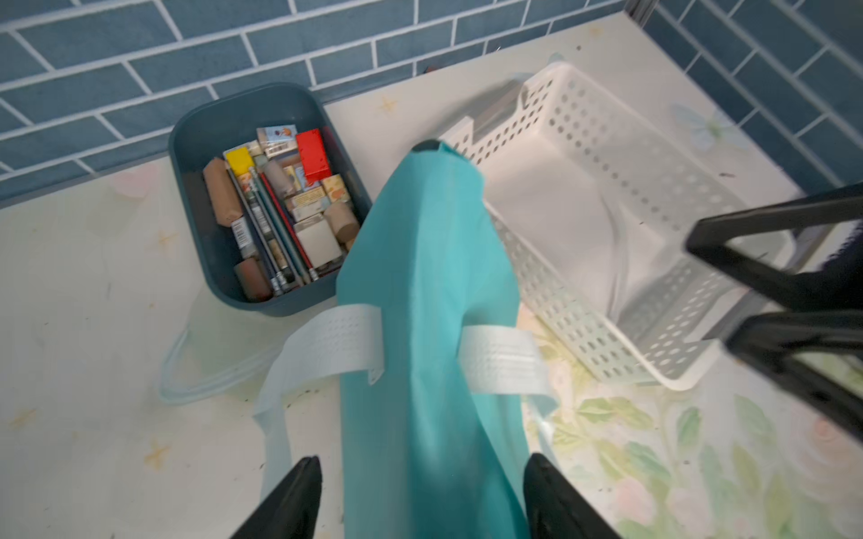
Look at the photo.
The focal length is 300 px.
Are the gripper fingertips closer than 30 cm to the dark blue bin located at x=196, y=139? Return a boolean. false
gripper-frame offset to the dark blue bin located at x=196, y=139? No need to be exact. 26 cm left; 8 cm up; 32 cm forward
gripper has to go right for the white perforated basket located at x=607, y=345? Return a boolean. true
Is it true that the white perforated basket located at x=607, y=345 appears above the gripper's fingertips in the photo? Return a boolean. true
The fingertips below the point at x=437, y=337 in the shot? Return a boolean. true
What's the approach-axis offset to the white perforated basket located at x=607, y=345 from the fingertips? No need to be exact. 15 cm
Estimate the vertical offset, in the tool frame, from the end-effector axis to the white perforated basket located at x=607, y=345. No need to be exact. 7 cm down
